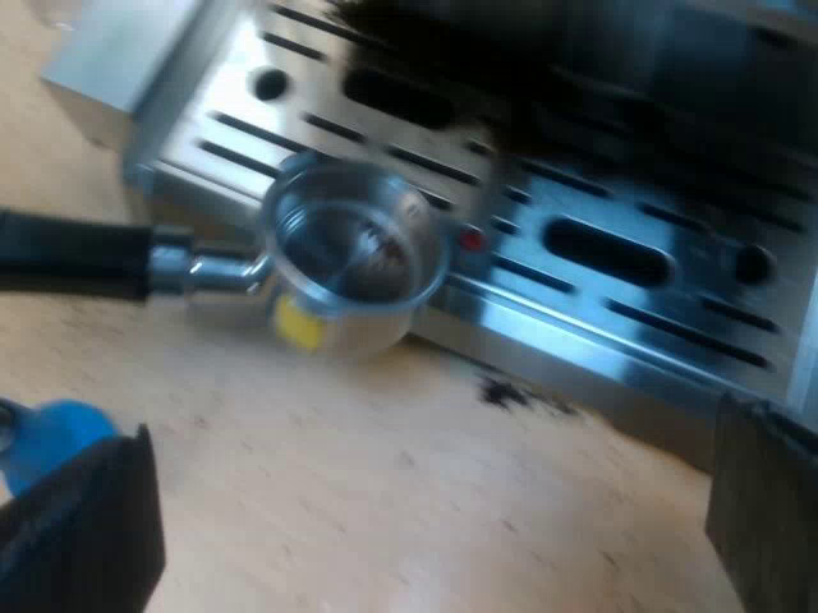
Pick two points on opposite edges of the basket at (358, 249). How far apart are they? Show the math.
Real size ≈ 7.9 cm
Edge pixels: (355, 161), (355, 355)
Size in the image = 355 − 161 = 194 px
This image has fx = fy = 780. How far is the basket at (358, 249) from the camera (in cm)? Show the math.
Depth = focal length × real size ÷ size in the image = 780 × 7.9 ÷ 194 = 31.8 cm
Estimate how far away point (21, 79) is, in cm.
43.9
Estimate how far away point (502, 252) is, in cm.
33.0
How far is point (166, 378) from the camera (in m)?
0.37
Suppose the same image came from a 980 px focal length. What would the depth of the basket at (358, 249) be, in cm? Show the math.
Depth = focal length × real size ÷ size in the image = 980 × 7.9 ÷ 194 = 39.9 cm
